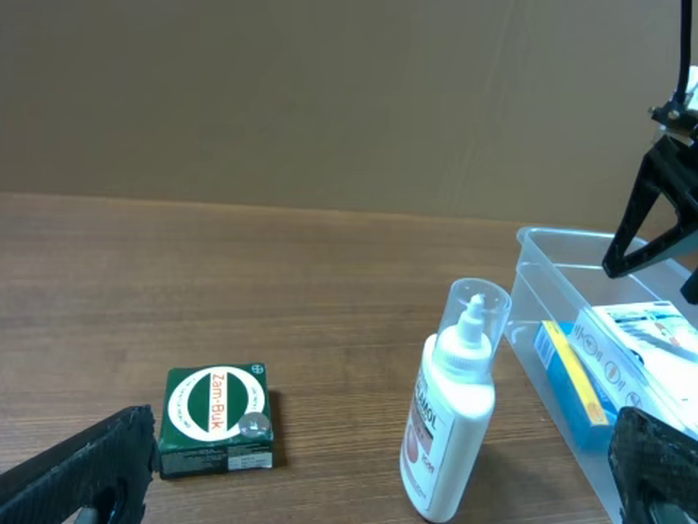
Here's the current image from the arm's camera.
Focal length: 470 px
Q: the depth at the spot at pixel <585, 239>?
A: About 15.7in
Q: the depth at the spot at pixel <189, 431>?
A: About 10.7in
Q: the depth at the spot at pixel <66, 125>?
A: About 21.0in
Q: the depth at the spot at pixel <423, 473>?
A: About 9.8in
